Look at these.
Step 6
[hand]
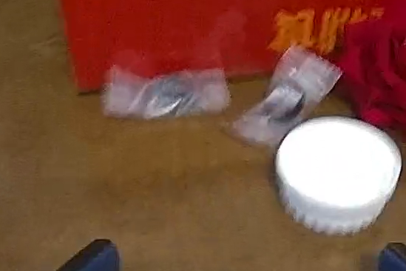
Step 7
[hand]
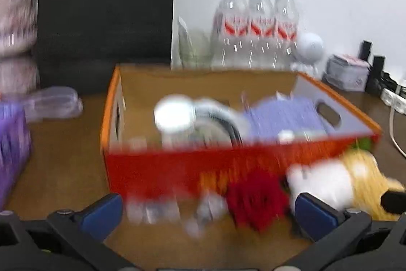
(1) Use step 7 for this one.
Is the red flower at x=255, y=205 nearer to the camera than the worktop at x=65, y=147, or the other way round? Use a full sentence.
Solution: Of the red flower at x=255, y=205 and the worktop at x=65, y=147, the one nearer the lens is the red flower.
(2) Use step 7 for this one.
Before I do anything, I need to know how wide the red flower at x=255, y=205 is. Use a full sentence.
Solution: The span of the red flower at x=255, y=205 from edge to edge is 5.4 cm.
